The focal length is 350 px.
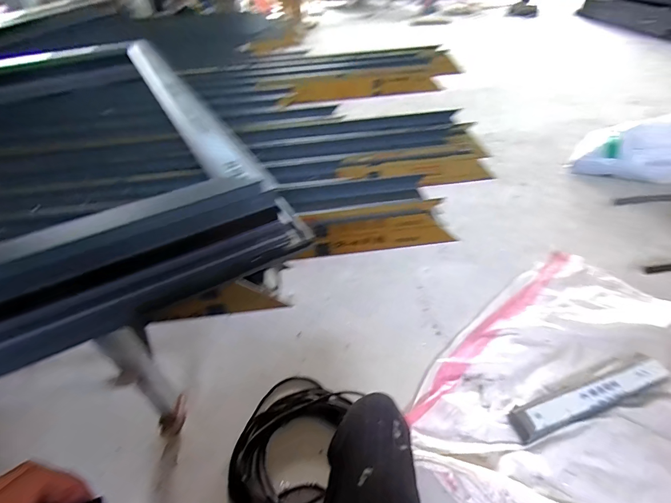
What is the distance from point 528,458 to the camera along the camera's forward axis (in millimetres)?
913

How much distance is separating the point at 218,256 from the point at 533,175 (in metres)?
2.051

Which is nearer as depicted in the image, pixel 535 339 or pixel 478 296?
pixel 535 339

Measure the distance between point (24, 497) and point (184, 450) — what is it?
885mm

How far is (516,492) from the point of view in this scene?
2.785ft

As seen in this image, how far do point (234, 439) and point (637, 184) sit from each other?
217.6 cm

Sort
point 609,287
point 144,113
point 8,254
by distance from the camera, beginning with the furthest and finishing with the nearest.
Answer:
1. point 609,287
2. point 144,113
3. point 8,254

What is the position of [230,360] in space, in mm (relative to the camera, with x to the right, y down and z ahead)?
(-361, 373, 1197)

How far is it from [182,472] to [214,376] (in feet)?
0.950

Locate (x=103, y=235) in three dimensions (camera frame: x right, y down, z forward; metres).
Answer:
(-0.189, -0.013, 0.285)

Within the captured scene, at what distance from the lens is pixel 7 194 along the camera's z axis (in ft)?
1.643

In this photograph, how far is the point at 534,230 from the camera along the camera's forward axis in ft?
5.153

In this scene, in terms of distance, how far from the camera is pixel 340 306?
4.295 ft

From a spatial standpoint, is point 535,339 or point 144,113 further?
point 535,339

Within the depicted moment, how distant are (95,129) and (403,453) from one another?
83.5 cm

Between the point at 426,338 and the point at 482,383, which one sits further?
the point at 426,338

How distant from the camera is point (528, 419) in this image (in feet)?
3.055

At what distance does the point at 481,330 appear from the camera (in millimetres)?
1234

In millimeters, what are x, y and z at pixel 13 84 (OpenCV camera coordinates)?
(-627, -324, 680)

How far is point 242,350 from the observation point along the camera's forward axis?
121.9 centimetres

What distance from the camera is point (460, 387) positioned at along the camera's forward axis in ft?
3.535

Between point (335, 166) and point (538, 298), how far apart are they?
114.7cm

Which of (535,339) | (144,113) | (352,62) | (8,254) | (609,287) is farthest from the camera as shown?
(609,287)
